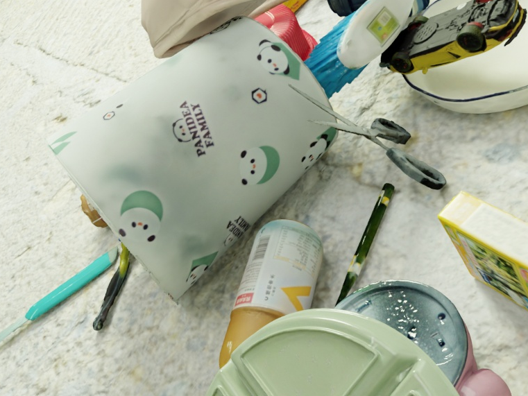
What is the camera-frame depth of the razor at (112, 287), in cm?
78.3
